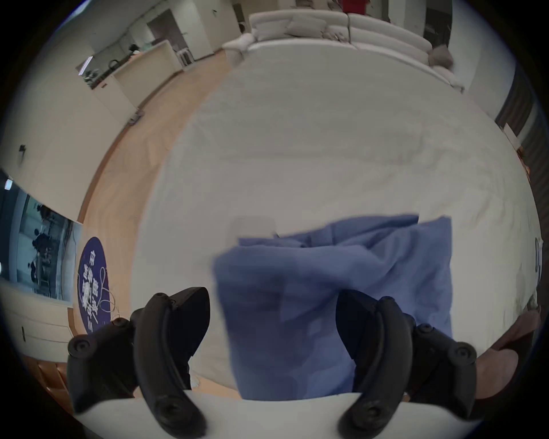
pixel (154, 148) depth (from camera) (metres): 1.064
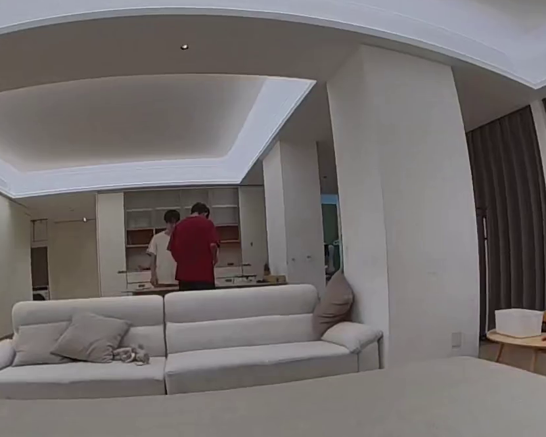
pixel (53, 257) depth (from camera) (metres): 6.255
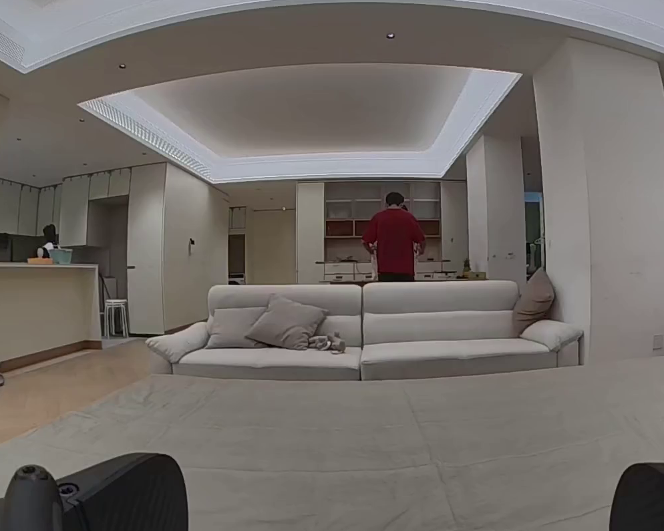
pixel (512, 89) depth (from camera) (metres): 2.728
